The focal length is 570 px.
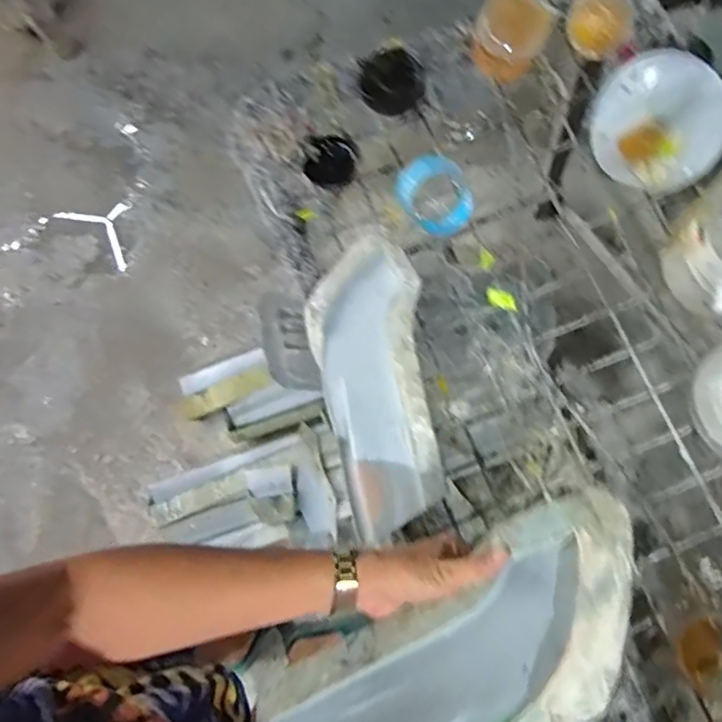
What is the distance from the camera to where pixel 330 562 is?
0.47m

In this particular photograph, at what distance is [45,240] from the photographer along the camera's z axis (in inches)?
68.20

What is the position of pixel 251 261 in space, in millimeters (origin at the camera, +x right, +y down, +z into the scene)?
(-308, -287, 1635)

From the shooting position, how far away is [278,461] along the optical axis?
55.74 inches

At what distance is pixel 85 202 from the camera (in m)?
1.84

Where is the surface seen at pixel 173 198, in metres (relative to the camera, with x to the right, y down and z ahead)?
(-0.569, -0.501, 1.763)

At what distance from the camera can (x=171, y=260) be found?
171.1 cm

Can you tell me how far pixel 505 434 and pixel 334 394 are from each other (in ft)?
0.70

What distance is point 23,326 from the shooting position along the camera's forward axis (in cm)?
169.4

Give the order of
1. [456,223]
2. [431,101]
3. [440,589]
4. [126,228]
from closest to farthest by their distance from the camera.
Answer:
1. [440,589]
2. [456,223]
3. [431,101]
4. [126,228]

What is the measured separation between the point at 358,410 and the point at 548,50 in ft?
1.86

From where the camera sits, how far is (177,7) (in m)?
2.04

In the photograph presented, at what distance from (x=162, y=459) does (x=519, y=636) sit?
1.25m

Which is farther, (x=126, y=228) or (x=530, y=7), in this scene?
(x=126, y=228)

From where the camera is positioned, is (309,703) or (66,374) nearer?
(309,703)

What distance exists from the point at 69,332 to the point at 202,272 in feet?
1.34

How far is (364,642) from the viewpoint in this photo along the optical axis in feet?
1.66

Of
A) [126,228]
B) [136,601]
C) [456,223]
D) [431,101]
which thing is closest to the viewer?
[136,601]

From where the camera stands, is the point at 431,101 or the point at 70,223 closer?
the point at 431,101

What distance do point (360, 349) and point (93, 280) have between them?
1314 mm

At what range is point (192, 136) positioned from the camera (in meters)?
1.81

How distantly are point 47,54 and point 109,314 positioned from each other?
1050 mm

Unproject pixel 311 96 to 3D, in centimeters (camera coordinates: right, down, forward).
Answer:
(-6.7, -36.4, 76.9)
